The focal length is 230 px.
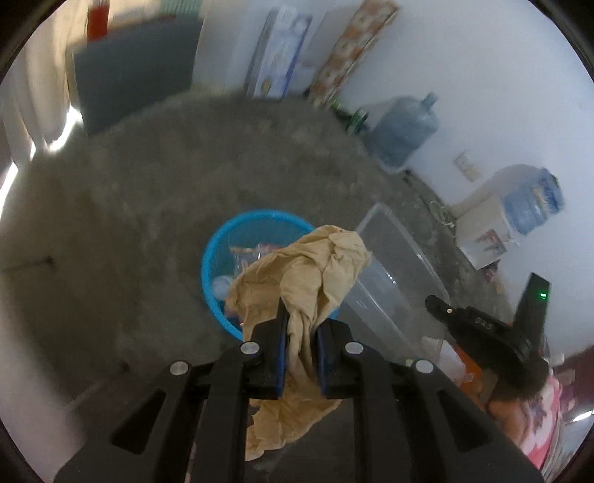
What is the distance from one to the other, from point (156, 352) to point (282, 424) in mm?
482

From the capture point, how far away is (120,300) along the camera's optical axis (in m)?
0.428

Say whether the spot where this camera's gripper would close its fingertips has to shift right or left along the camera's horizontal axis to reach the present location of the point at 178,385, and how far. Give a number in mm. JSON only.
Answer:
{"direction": "left", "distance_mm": 36}

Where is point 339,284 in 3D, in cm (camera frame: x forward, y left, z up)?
(10.4, -2.0, -1.7)

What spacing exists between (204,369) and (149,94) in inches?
42.20

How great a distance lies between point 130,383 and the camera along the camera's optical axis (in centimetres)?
35.5

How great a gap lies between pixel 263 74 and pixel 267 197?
0.667 meters

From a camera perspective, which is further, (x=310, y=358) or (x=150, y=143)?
(x=150, y=143)

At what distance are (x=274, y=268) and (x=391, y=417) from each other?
0.097 m

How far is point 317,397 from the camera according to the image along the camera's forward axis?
8.9 centimetres

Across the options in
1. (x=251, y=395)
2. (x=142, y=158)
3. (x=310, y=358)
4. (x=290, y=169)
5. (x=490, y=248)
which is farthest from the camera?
(x=490, y=248)

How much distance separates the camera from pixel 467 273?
1023 millimetres

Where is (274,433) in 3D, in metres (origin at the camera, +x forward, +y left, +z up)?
(0.086, 0.011, -0.093)

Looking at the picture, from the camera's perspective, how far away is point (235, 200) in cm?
66.5

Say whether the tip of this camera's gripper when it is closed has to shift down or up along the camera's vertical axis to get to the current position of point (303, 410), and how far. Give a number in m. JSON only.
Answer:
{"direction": "down", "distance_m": 0.044}

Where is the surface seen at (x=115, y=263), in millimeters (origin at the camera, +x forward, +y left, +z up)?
(454, 470, -38)

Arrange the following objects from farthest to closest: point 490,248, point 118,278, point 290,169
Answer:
point 490,248 > point 290,169 > point 118,278

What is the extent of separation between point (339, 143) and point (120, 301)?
3.534 feet

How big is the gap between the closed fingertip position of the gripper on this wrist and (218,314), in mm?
234

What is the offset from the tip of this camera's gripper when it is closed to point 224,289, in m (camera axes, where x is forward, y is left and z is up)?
(0.220, 0.116, -0.031)

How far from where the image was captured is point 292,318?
0.301 ft

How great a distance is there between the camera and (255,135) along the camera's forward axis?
82.4 cm

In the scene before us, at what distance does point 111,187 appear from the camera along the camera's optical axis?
1.696ft

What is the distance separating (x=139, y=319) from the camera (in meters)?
0.432

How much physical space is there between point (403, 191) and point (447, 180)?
0.348 m

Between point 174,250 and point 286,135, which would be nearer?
point 174,250

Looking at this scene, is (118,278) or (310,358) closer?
(310,358)
